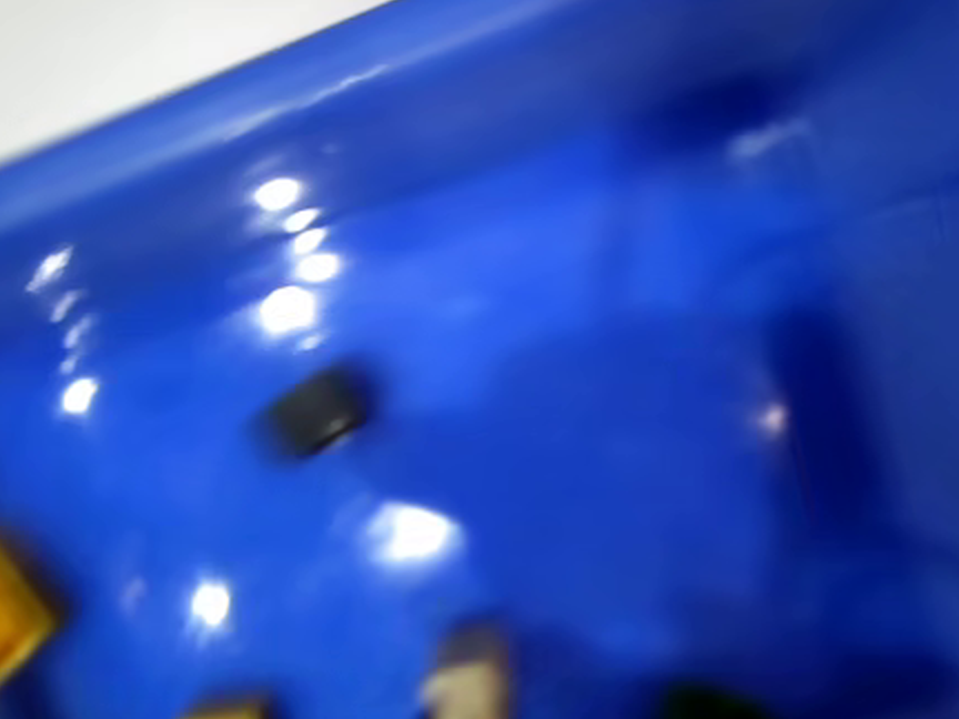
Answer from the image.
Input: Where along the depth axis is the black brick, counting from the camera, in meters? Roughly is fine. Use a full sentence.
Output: Seen from the camera, the black brick lies at a depth of 0.15 m.
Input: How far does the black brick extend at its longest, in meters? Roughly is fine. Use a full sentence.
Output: Lengthwise, the black brick comes in at around 0.02 m.
